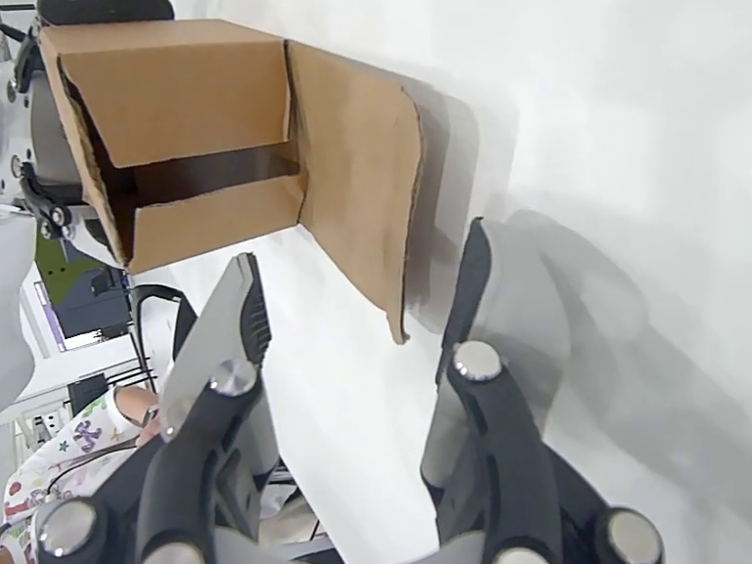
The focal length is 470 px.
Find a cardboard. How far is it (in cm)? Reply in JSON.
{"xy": [205, 133], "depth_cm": 16.8}
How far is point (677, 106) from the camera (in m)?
0.07
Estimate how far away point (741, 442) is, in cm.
8.0
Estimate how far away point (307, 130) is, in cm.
17.0
